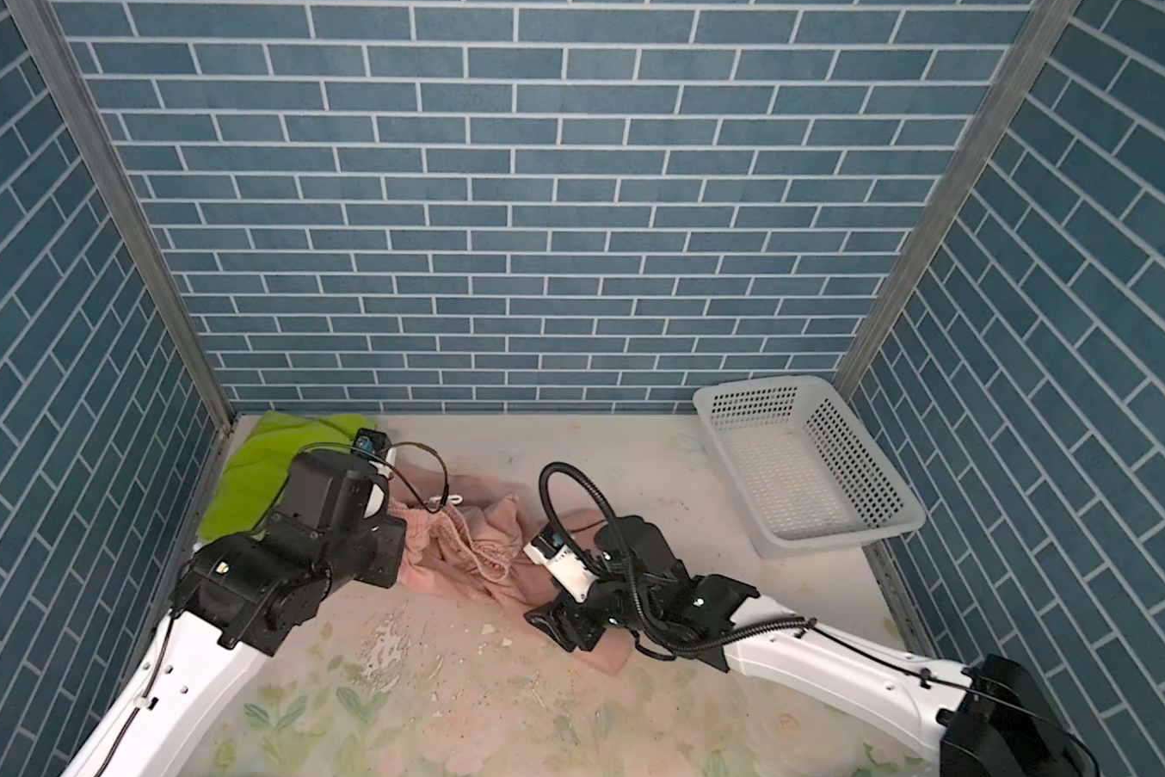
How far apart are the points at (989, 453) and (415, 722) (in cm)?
86.6
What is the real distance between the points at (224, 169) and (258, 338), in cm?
30.8
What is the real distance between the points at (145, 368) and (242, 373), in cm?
20.7
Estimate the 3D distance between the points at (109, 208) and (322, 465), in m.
0.724
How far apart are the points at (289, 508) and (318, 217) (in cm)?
65.1
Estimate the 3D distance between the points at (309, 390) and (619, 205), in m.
0.673
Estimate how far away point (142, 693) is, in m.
0.415
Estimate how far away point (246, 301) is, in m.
1.091
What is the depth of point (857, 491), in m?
1.082
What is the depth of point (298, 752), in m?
0.844
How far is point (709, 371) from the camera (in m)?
1.208
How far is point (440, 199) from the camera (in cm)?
94.9
